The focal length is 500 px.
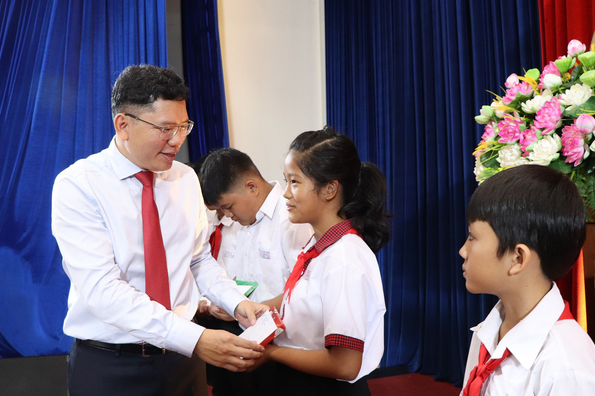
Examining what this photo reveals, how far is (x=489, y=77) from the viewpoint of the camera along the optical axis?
317 cm

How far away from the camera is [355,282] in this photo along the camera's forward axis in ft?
4.54

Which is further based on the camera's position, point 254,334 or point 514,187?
point 254,334

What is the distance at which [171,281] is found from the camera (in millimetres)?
1634

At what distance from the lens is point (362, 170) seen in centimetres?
167

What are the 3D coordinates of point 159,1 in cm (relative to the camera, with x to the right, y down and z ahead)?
(-102, -144, 371)

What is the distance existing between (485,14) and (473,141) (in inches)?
31.4

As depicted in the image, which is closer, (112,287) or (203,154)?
(112,287)

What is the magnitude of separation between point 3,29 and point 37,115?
0.61 metres

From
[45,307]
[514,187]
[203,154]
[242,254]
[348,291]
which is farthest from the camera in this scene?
[203,154]

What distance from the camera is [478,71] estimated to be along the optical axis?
3.22 meters

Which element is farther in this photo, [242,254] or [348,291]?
[242,254]

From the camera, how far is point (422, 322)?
12.3 ft

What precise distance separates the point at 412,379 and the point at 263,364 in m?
2.04

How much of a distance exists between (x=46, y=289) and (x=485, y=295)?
9.64 feet

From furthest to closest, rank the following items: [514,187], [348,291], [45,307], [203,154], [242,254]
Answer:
1. [203,154]
2. [45,307]
3. [242,254]
4. [348,291]
5. [514,187]

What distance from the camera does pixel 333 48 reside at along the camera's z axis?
15.3 feet

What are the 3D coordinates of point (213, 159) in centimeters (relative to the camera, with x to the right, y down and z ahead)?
(-40, -19, 243)

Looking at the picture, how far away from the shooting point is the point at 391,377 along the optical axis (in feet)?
12.1

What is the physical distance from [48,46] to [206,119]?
124 centimetres

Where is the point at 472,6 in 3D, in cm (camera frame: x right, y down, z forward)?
(112, -123, 324)

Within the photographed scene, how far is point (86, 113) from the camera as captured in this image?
358 centimetres

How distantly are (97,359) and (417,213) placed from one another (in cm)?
275
